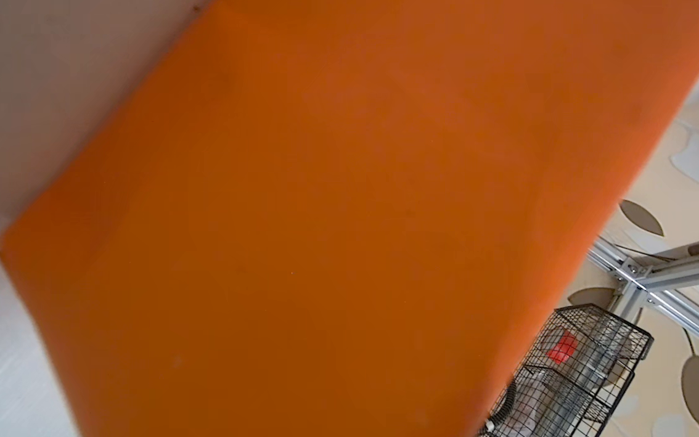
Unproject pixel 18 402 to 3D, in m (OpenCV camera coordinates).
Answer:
(-0.090, 0.047, 0.103)

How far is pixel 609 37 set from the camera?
87mm

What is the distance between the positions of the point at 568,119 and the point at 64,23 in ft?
0.29

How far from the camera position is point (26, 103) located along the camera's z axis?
0.06 m

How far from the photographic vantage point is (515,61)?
8.1 cm

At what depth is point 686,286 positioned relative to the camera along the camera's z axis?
71.6 cm

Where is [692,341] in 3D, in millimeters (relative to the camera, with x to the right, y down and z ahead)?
(602, 202, 803)

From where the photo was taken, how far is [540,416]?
68.9cm

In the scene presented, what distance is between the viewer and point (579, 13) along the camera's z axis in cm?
8.5

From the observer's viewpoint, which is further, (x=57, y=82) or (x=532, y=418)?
(x=532, y=418)

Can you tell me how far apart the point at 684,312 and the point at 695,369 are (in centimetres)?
9.5

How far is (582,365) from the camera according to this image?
0.69 meters

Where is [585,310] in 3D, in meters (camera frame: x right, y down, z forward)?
(0.374, 0.137, 0.710)

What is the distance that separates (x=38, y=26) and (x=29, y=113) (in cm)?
1.4

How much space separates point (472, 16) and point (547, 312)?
53mm

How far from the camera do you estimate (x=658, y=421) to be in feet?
2.52

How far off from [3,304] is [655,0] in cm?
14.7

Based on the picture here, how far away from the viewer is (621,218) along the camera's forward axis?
2.399ft
